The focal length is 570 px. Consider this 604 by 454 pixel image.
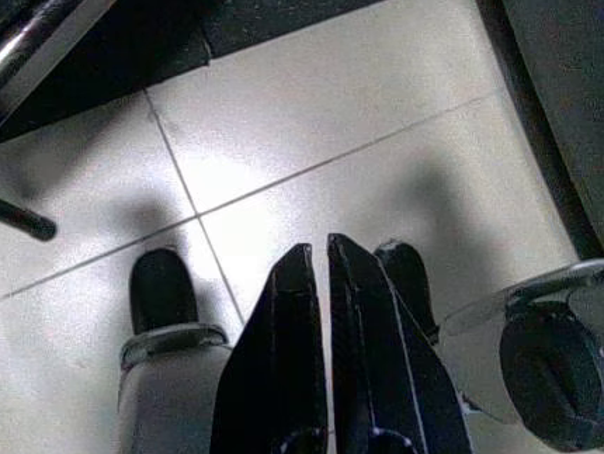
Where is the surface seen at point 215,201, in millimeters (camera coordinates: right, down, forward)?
(-98, -29, 636)

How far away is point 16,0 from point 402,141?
527 mm

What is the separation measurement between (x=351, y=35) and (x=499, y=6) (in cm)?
19.3

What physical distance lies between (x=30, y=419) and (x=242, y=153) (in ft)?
1.20

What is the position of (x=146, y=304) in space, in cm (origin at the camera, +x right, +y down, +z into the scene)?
(-16.4, 8.1, 59.4)

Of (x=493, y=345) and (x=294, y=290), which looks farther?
(x=493, y=345)

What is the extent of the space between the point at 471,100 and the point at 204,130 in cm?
32.7

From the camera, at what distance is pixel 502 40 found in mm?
713

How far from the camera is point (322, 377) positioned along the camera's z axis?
78 millimetres

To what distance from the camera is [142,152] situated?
617 mm

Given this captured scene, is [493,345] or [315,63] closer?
[493,345]

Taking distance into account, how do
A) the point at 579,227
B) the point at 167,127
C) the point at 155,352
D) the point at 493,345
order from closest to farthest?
the point at 155,352
the point at 493,345
the point at 167,127
the point at 579,227

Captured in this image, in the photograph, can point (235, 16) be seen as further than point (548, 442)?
Yes

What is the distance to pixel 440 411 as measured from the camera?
2.94 inches

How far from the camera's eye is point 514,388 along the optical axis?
0.37 metres

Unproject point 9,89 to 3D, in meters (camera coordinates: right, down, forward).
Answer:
(-0.123, -0.058, 0.225)

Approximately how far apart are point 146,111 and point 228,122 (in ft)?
0.30

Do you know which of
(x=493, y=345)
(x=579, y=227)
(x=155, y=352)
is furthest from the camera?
(x=579, y=227)

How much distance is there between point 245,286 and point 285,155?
15.6 centimetres

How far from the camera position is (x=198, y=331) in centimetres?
30.9

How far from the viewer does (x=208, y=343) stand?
0.30 metres

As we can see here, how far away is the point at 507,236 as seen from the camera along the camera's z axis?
71.5 centimetres

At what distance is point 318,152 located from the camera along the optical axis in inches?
26.06
